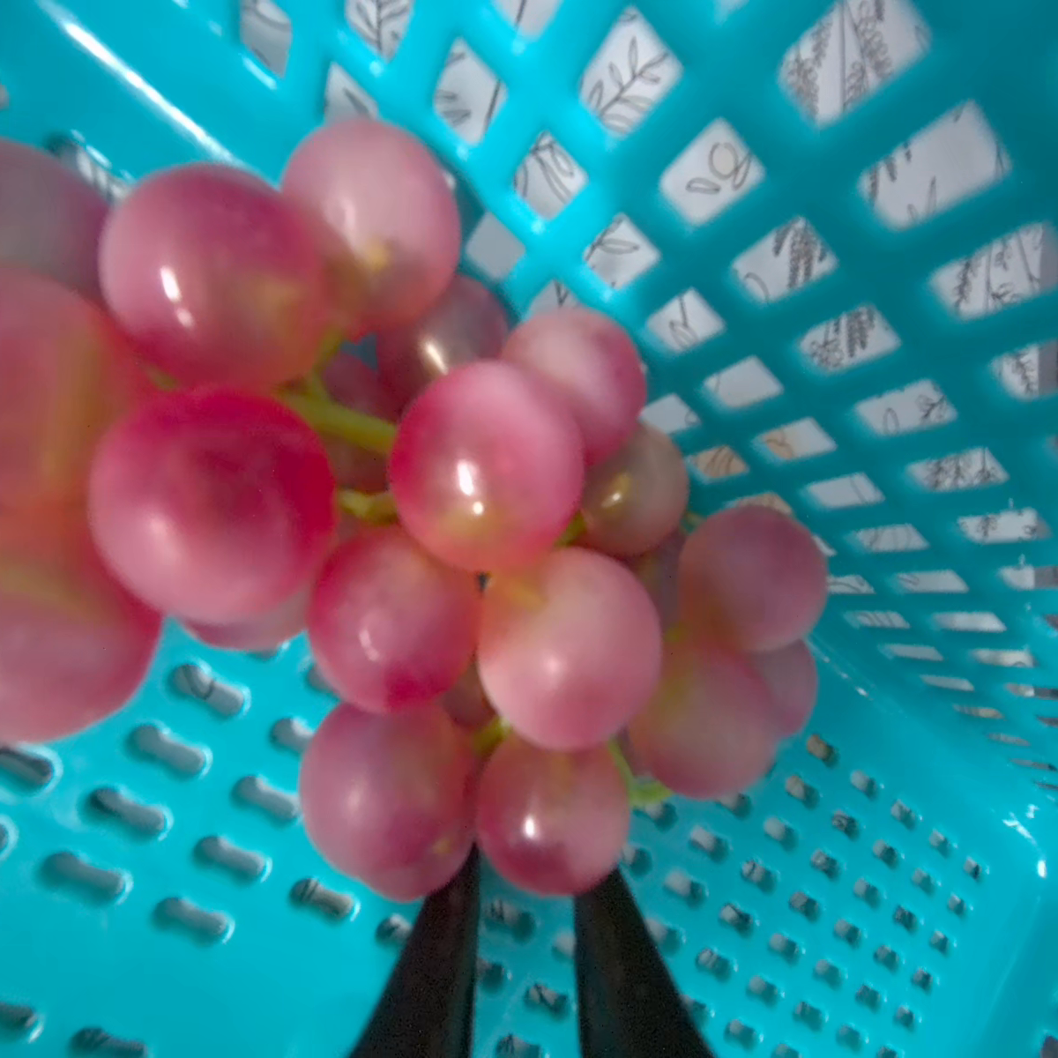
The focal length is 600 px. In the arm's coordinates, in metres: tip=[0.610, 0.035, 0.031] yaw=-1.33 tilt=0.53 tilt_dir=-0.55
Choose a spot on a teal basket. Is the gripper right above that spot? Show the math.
Teal basket: at (1036, 641)
Spot straight below the gripper: (507, 843)
Error right in the picture ≈ 0.070 m
Error up in the picture ≈ 0.034 m
Picture right, in the arm's axes = (cos(yaw), sin(yaw)) = (cos(-1.33), sin(-1.33)) = (0.238, -0.971)
Picture up, in the arm's axes = (-sin(yaw), cos(yaw)) = (0.971, 0.238)
Move = error right × picture right + error up × picture up = 0.070 × (0.238, -0.971) + 0.034 × (0.971, 0.238) = (0.050, -0.060) m
New position = tip + move = (0.610, 0.035) + (0.050, -0.060) = (0.660, -0.025) m
Distance to move = √(0.050² + (-0.060)²) = 0.078 m
Lined up (within 0.02 m)? 0.078 ≥ 0.02, so no
